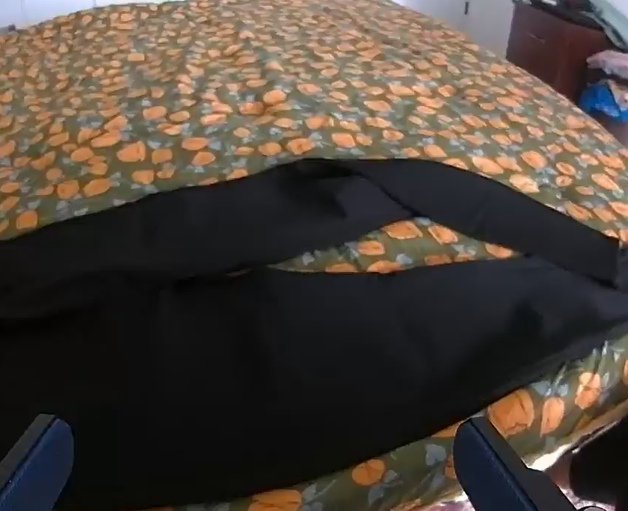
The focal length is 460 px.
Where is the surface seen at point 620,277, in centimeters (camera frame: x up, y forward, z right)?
(-2.0, 49.7, 40.0)

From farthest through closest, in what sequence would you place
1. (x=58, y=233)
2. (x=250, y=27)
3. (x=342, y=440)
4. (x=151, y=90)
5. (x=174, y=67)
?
(x=250, y=27) → (x=174, y=67) → (x=151, y=90) → (x=58, y=233) → (x=342, y=440)

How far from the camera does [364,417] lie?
35.8 centimetres

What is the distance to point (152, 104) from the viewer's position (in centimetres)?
80.3

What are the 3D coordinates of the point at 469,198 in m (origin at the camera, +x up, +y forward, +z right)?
(0.079, 0.596, 0.213)

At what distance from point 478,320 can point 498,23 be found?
3.003 m

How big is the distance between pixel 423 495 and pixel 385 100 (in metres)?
0.711

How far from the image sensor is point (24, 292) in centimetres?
43.0

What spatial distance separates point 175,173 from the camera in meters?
0.638

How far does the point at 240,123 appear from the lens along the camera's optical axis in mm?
740

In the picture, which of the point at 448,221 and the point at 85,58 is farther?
the point at 85,58

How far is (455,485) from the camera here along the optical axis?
1.067ft

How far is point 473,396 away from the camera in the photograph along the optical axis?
0.363 metres

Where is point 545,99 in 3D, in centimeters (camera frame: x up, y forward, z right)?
(37.3, 94.8, 55.7)

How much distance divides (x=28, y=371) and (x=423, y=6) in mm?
3328

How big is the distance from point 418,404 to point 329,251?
0.215 metres

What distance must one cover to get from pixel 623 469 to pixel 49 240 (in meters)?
0.773

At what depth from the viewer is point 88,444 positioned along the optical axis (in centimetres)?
31.8

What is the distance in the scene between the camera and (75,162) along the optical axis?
65.4cm

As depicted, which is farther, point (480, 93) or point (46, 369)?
point (480, 93)

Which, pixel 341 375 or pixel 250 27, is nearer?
pixel 341 375

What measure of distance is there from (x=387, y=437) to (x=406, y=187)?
0.346m

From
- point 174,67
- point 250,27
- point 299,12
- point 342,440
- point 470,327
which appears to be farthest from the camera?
point 299,12
